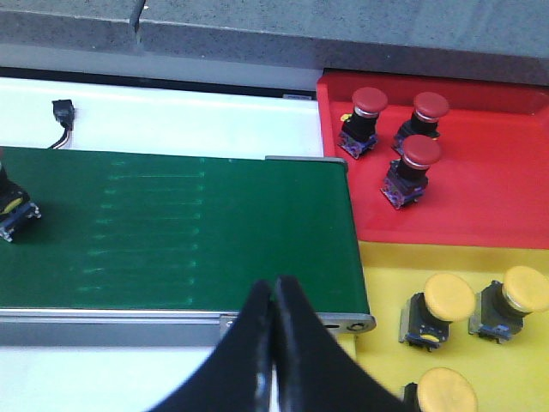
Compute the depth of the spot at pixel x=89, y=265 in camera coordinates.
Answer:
It's 31.3cm away.
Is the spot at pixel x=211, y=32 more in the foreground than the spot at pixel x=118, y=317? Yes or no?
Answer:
No.
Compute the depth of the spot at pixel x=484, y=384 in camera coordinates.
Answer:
Maybe 35.0cm.
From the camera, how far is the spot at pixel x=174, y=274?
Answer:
Roughly 31.5cm.
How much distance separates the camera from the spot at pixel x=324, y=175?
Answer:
Looks like 38.7cm.
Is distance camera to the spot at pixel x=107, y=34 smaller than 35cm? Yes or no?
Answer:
No.
